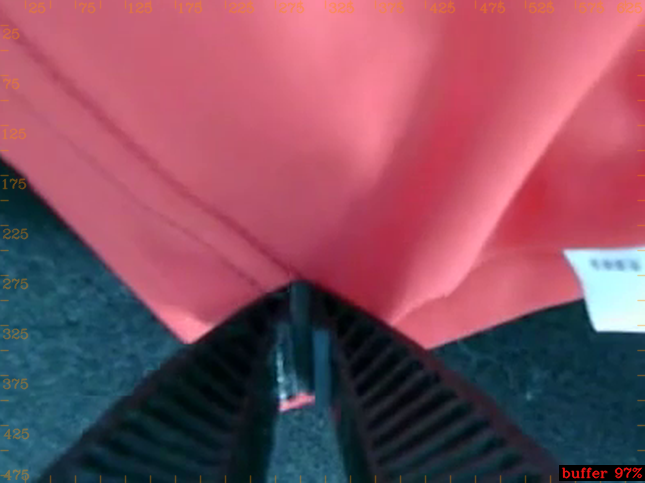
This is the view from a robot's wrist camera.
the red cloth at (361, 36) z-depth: 11.5 centimeters.
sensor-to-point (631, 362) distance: 15.6 centimeters.
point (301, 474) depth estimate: 19.9 centimeters.
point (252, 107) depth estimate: 12.3 centimeters.
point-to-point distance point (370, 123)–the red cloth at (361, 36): 1.5 centimeters.
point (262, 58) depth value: 11.8 centimeters.
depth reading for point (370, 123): 12.3 centimeters.
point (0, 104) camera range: 13.1 centimeters.
